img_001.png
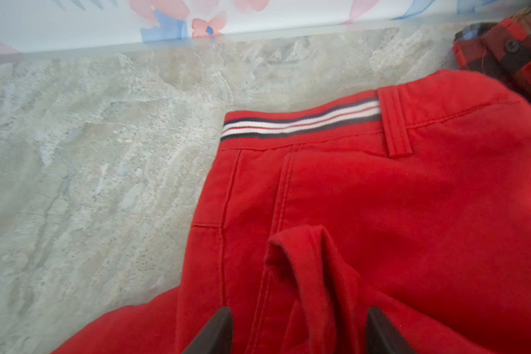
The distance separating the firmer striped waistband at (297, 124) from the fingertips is 4.6 in.
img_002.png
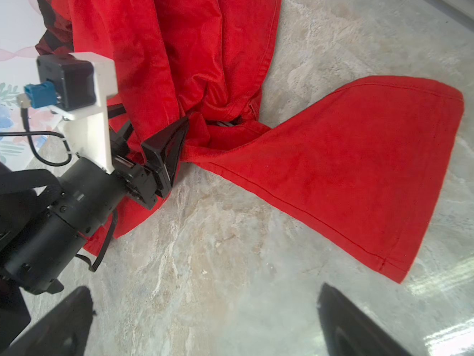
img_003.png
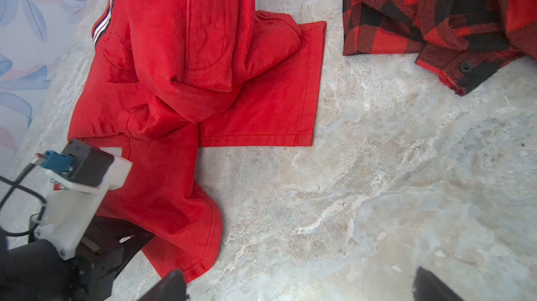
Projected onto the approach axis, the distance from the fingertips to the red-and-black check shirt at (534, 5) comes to 7.2 in.
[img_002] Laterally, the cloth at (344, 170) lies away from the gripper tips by 5.8 in right.
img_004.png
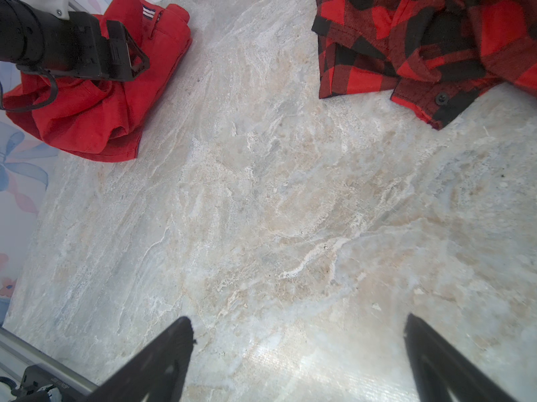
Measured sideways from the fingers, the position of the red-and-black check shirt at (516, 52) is 7.2 in right.
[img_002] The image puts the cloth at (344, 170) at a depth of 10.1 in.
